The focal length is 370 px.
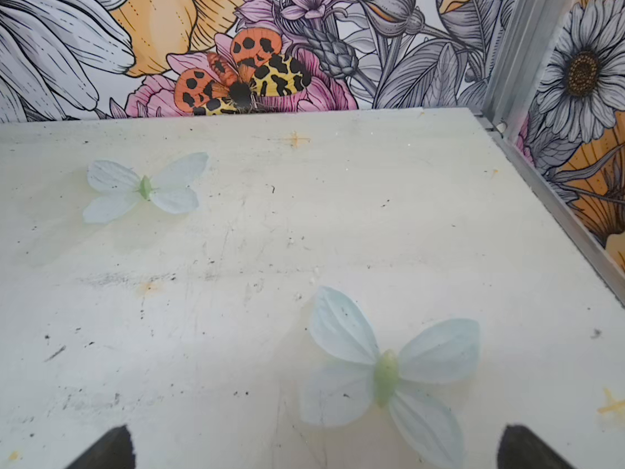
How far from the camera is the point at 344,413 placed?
19.5cm

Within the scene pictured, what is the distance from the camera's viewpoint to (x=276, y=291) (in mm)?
247

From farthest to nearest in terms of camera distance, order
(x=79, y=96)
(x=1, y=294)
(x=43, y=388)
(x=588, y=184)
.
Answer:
(x=79, y=96) > (x=588, y=184) > (x=1, y=294) > (x=43, y=388)

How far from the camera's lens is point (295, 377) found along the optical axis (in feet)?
0.682

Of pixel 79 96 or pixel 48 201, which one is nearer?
pixel 48 201

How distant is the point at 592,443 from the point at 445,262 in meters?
0.122

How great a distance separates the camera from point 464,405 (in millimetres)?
199

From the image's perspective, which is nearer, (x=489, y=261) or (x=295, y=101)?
(x=489, y=261)

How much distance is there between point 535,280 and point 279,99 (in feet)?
1.051

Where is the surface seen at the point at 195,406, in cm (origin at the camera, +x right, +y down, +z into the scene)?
(-6.1, 8.4, 19.6)

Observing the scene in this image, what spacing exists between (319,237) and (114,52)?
0.959 feet

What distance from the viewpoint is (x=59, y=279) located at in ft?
0.817

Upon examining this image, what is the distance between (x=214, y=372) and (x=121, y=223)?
0.144 m

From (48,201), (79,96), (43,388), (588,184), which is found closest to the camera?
(43,388)

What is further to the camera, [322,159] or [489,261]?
[322,159]

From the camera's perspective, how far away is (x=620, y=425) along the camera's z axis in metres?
0.194

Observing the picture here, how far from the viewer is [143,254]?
266 millimetres

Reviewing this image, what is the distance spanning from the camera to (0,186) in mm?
314

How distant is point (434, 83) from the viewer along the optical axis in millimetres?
447

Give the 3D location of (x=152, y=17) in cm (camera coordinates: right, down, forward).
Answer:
(-15.7, -19.9, 36.9)

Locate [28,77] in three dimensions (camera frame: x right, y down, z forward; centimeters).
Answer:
(-29.6, -15.3, 39.3)

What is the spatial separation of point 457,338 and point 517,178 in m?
0.183

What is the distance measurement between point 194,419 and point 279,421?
0.043 metres
